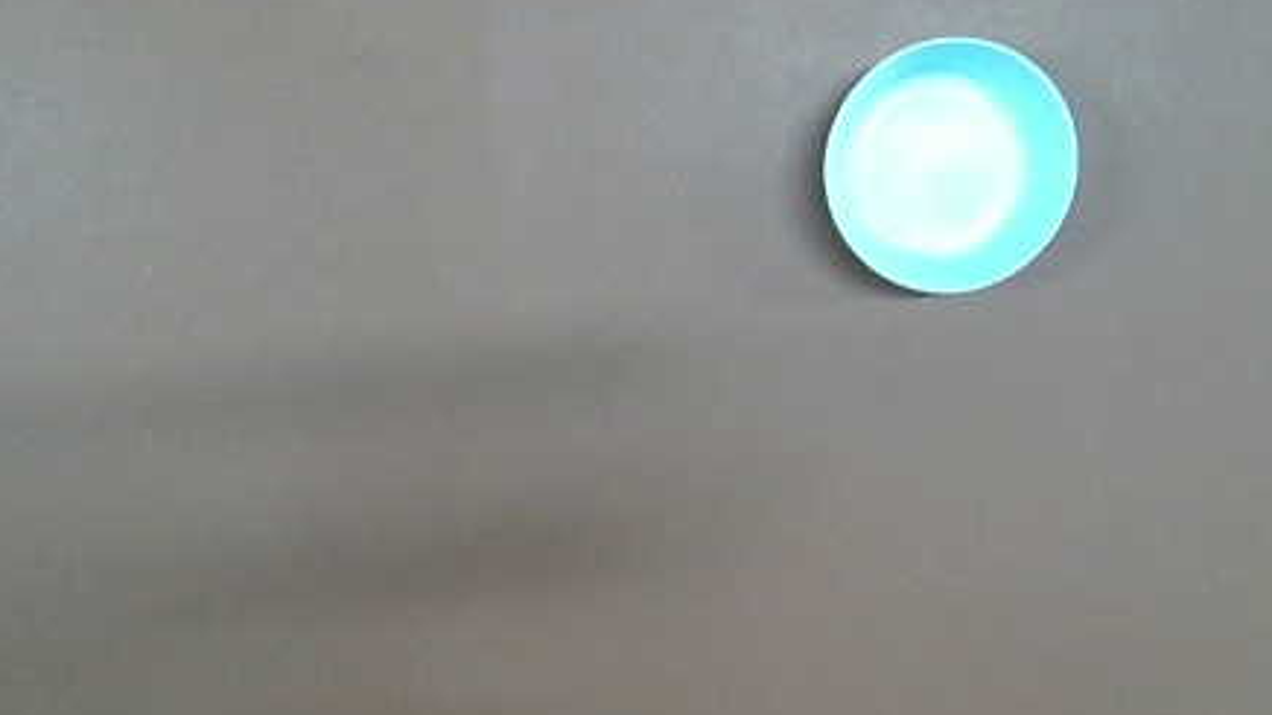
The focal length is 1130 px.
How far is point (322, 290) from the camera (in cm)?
60.7
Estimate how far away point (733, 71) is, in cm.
57.2
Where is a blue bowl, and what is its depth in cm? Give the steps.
Position in the image: (949, 156)
Edges: (949, 39), (949, 293)
Size in pixels = 293 - 39 = 254 px
Real size: about 12.4 cm
Distance = focal length * real size / size in pixels = 1130 * 12.4 / 254 = 55.2 cm
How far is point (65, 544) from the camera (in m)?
0.646
